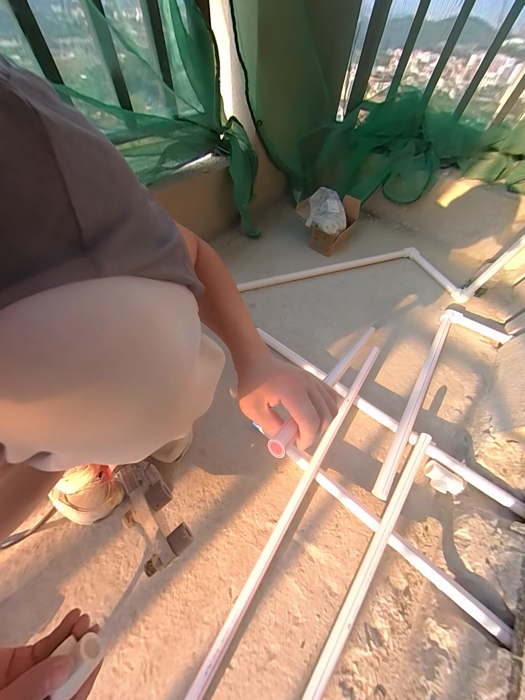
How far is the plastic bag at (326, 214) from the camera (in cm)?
82.7
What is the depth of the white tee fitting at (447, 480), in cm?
48.2
